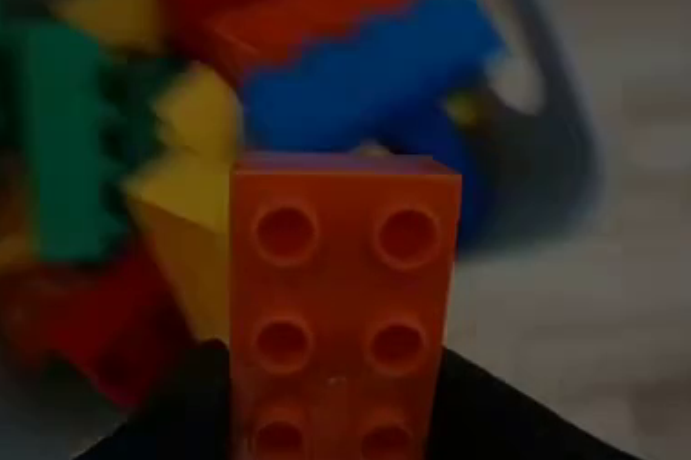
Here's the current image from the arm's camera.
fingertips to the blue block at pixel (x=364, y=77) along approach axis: 4.4 centimeters
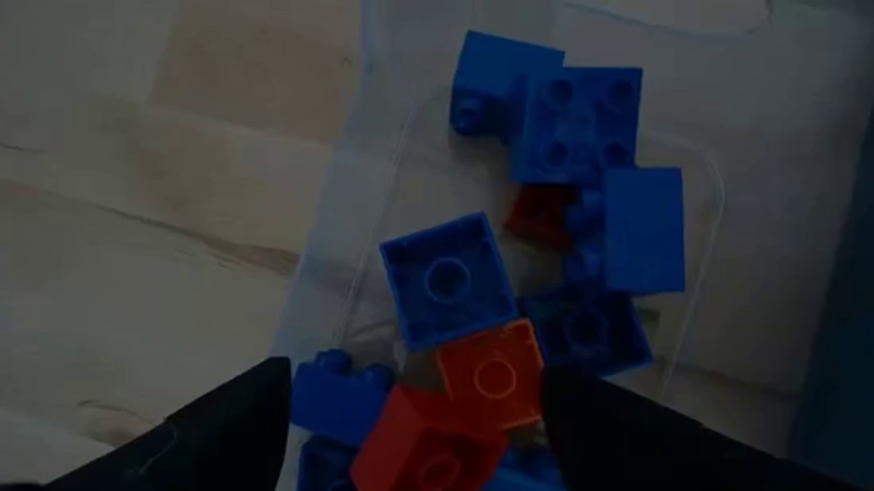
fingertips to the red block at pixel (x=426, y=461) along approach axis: 1.7 centimeters
